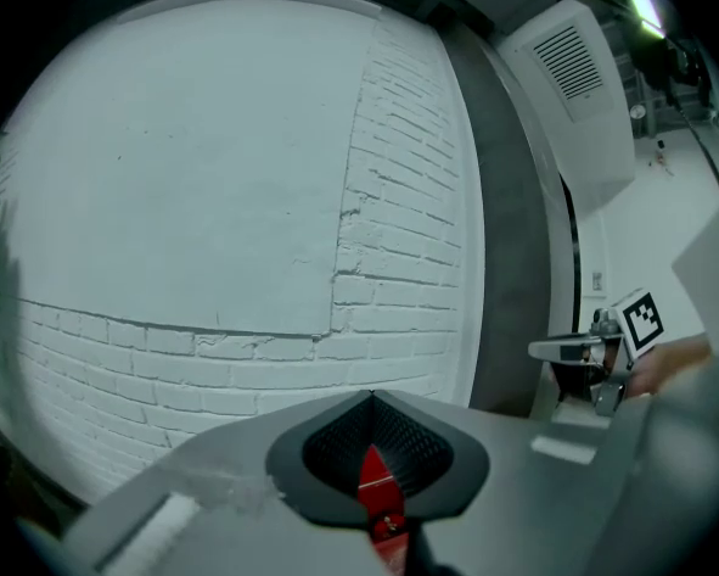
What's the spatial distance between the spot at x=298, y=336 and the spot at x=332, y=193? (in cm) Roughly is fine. 31
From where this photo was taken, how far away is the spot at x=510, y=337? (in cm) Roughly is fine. 40
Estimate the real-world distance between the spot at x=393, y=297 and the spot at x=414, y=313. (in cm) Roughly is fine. 7
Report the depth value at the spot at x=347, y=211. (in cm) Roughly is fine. 38
